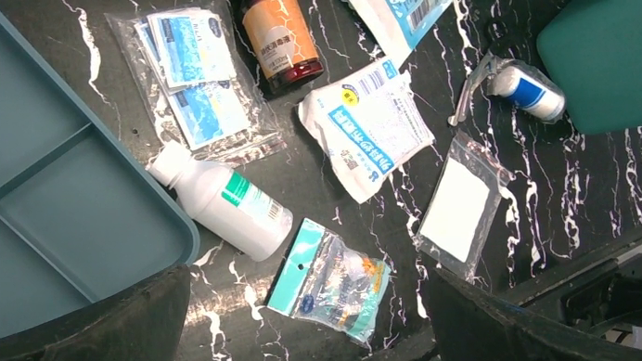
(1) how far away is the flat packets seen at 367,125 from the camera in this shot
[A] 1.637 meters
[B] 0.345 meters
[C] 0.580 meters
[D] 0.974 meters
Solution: [B]
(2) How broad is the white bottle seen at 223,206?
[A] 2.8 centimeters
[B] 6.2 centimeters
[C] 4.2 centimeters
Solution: [C]
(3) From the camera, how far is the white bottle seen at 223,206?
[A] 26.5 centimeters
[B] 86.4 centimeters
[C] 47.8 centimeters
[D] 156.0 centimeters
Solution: [A]
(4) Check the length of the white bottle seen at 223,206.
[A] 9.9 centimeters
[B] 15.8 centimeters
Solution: [A]
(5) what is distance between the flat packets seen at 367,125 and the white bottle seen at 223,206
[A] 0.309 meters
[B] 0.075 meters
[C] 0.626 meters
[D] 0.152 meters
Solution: [D]
